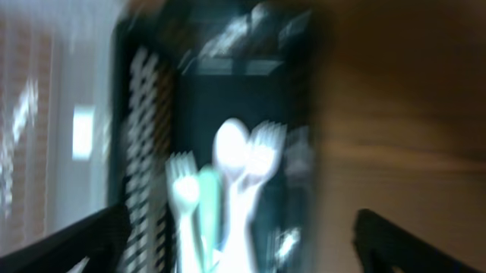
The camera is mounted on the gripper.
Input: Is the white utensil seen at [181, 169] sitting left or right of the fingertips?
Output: From what I can see, left.
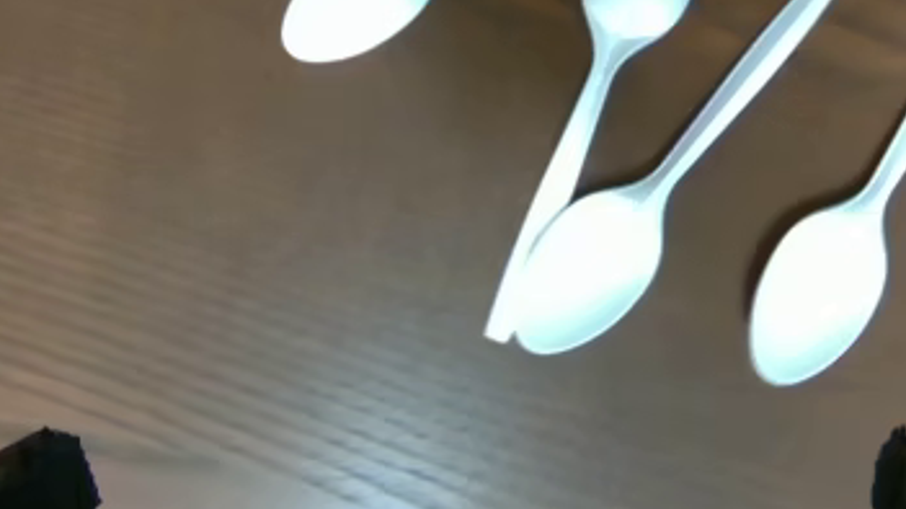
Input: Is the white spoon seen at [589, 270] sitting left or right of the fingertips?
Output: From what I can see, right.
